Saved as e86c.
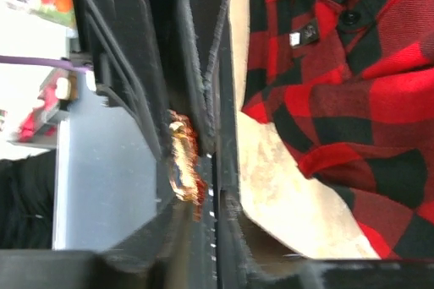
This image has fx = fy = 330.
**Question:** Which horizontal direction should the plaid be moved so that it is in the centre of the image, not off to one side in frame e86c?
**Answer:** Left

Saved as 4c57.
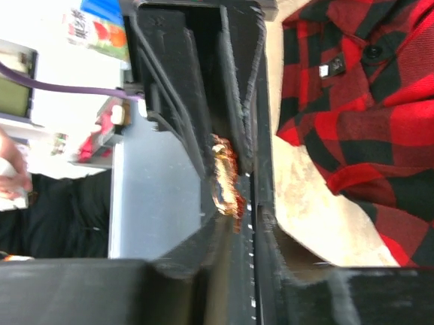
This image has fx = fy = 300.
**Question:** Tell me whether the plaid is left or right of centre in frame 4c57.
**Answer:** Right

